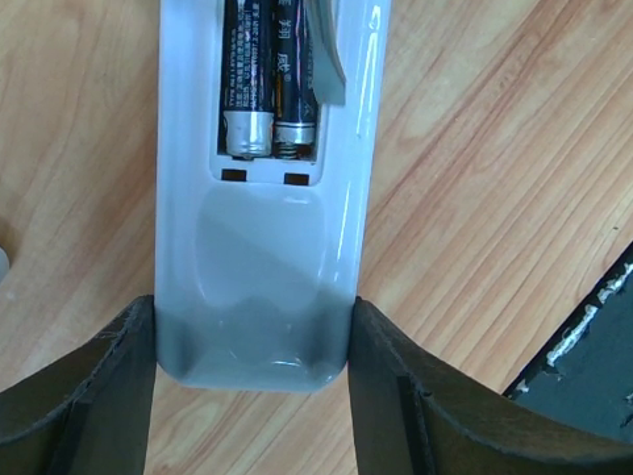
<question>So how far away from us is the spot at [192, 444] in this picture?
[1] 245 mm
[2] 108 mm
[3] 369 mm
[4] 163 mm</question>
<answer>4</answer>
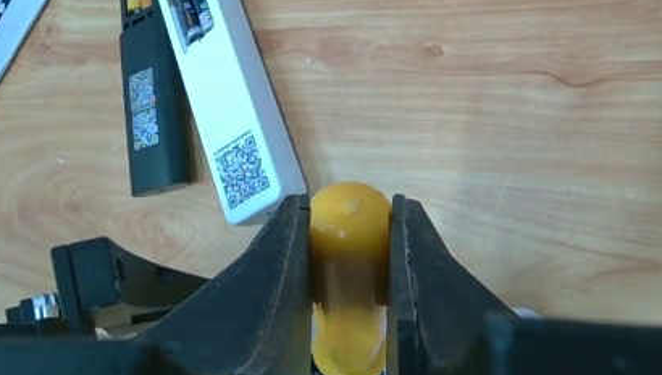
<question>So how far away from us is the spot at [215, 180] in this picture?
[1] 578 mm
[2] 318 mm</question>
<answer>2</answer>
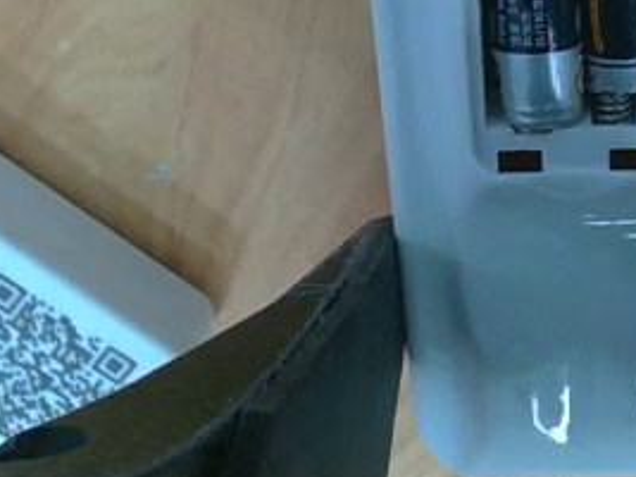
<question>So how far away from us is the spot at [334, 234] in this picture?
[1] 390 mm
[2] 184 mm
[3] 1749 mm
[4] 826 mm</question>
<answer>2</answer>
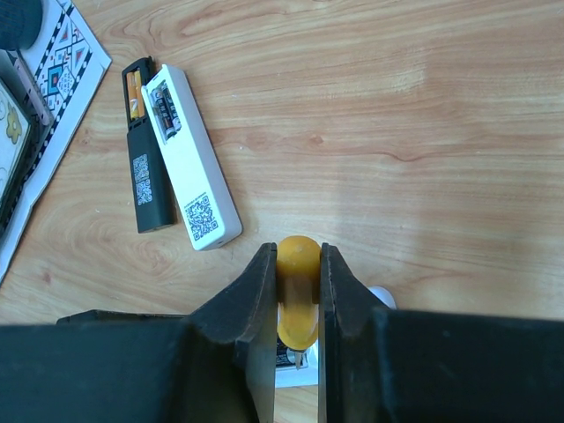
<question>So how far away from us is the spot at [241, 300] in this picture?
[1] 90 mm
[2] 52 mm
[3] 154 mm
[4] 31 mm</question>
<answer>1</answer>
